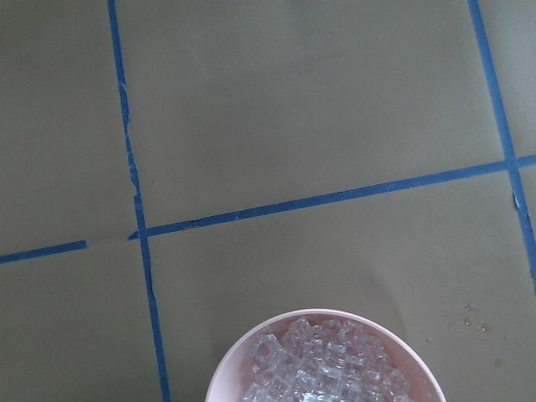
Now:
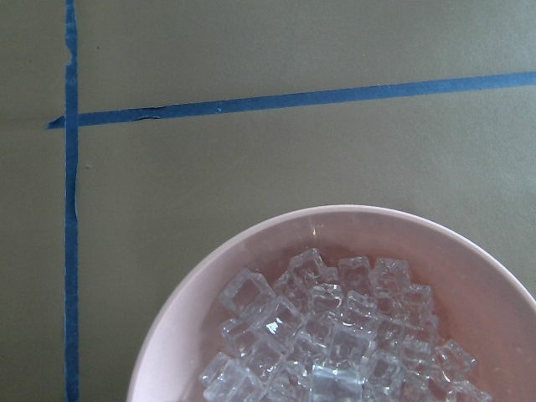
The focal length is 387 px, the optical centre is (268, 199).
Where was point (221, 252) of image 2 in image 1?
[243, 340]
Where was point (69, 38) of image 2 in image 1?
[133, 176]
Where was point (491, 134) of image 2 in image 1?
[425, 219]
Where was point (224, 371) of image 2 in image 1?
[256, 395]
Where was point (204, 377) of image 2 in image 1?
[245, 398]
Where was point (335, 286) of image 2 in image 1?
[318, 341]
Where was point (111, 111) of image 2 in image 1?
[167, 225]
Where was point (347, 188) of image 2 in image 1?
[328, 265]
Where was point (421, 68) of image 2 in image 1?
[373, 175]
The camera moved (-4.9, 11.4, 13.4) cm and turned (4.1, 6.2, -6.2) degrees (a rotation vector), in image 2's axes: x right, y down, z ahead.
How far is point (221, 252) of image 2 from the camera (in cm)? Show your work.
Same point in image 1: (243, 340)
Lens distortion: small
Without the rotation = (243, 340) rotated by (-4.1, -6.2, 6.2) degrees = (182, 369)
Disparity in y = 369 - 252 = 117 px
Pixels from centre = 369 - 199 = 170 px
Depth = (focal length × move down - pixels from centre × move ahead) / disparity = (387 × 11.4 - 170 × 13.4) / 117 = (4411.8 - 2278) / 117 = 2133.8 / 117 = 18.2 cm
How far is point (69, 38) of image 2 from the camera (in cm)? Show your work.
Same point in image 1: (133, 176)
Lens distortion: small
Without the rotation = (133, 176) rotated by (-4.1, -6.2, 6.2) degrees = (87, 186)
Disparity in y = 186 - 38 = 148 px
Pixels from centre = 186 - 199 = -13 px
Depth = (focal length × move down - pixels from centre × move ahead) / disparity = (387 × 11.4 - (-13) × 13.4) / 148 = (4411.8 - (-174.2)) / 148 = 4586 / 148 = 31.0 cm
